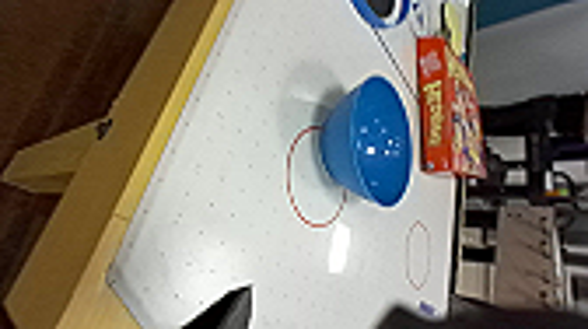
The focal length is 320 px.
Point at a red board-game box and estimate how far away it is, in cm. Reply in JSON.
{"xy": [449, 110], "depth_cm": 62.3}
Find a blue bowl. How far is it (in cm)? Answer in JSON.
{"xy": [365, 145], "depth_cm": 45.8}
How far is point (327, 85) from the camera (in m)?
0.422
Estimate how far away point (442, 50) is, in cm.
63.6
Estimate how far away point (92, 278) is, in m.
0.196
